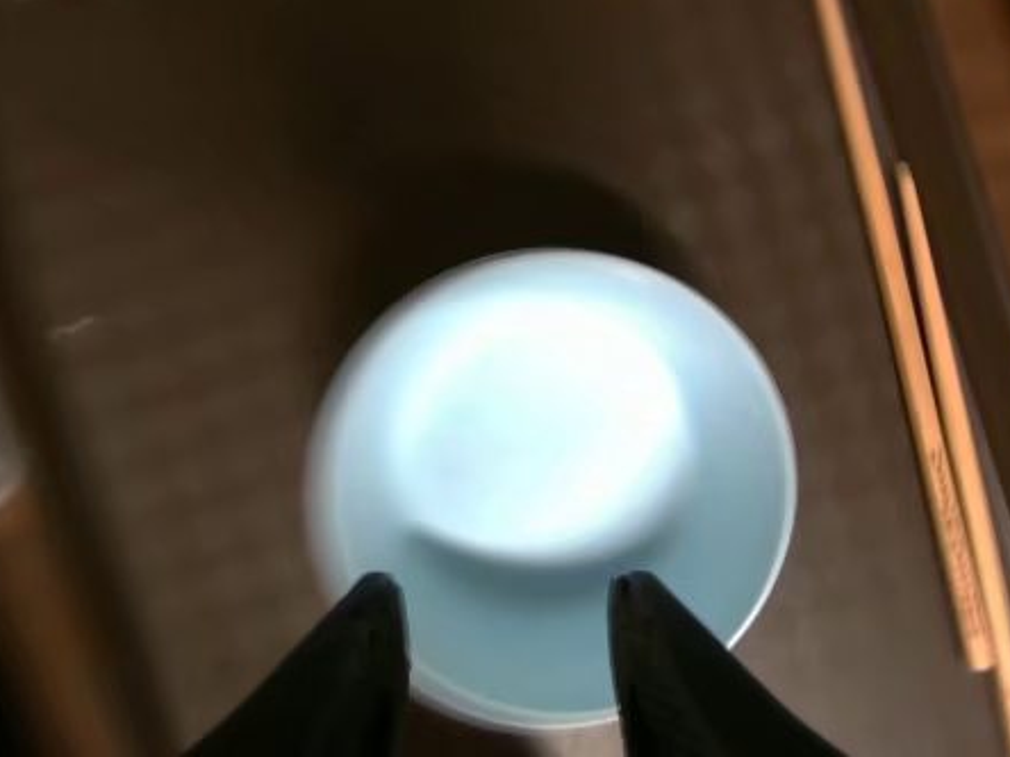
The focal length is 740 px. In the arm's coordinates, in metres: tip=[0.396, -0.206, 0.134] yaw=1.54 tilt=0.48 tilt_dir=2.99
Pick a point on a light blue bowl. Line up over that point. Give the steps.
Light blue bowl: at (549, 473)
Where the gripper would land: (468, 468)
Offset right in the image ≈ 0.025 m
Offset up in the image ≈ -0.002 m
Image right, in the arm's axes = (cos(yaw), sin(yaw)) = (cos(1.54), sin(1.54)) = (0.031, 1.000)
Image up, in the arm's axes = (-sin(yaw), cos(yaw)) = (-1.000, 0.031)
Move = offset right × image right + offset up × image up = 0.025 × (0.031, 1.000) + (-0.002) × (-1.000, 0.031) = (0.003, 0.025) m
New position = tip + move = (0.396, -0.206) + (0.003, 0.025) = (0.399, -0.181) m
Length of the move = √(0.003² + 0.025²) = 0.025 m
Lined up before the move (within 0.02 m)? 0.025 ≥ 0.02, so no
